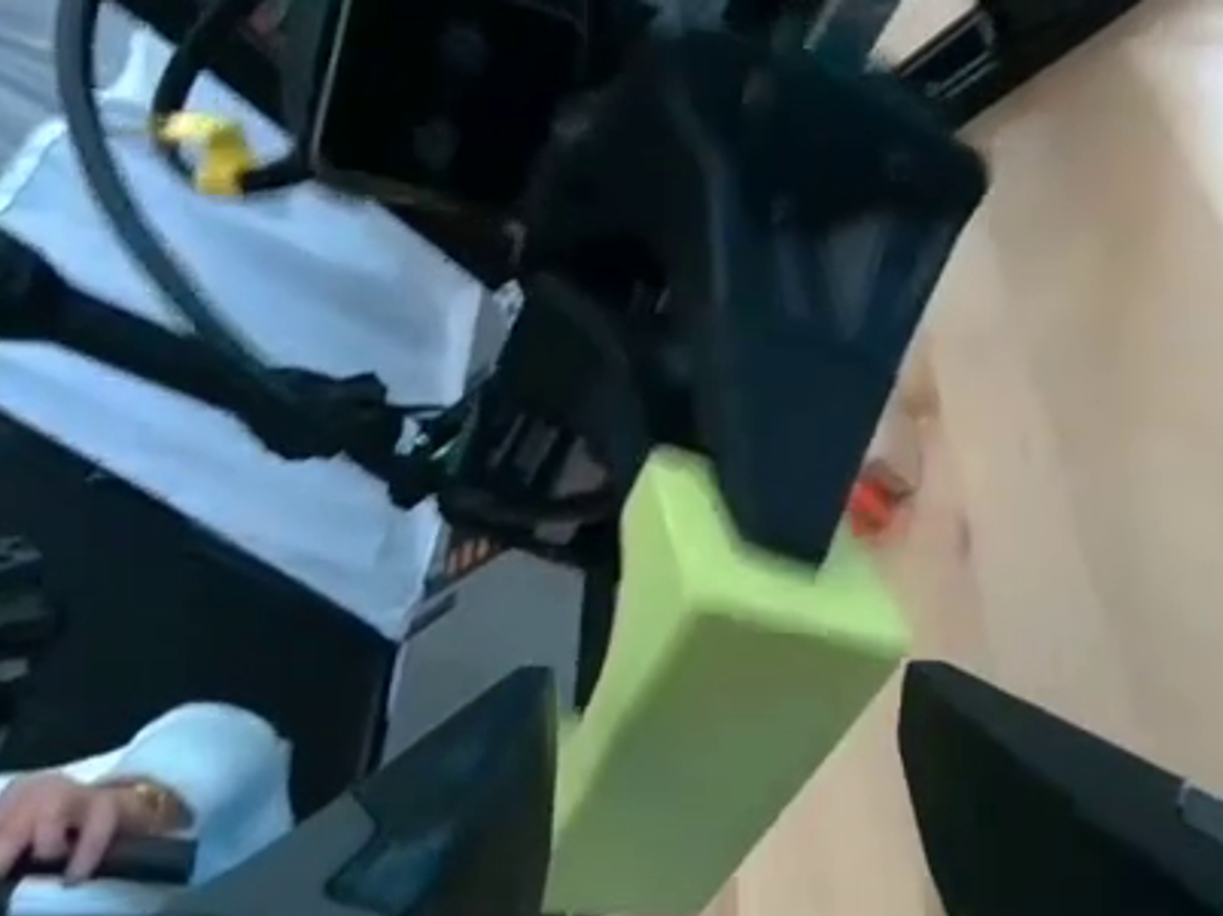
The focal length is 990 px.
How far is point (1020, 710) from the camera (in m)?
0.088
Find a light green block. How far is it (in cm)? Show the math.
Pixel: (759, 649)
Edge pixels: (601, 677), (839, 742)
Size in the image = √((839 - 601)² + (742 - 677)²) = 247 px
Actual size ≈ 3.0 cm
Depth = focal length × actual size / size in the image = 990 × 3.0 / 247 = 12.0 cm
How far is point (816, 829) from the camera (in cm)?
44.0
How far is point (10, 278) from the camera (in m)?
0.758
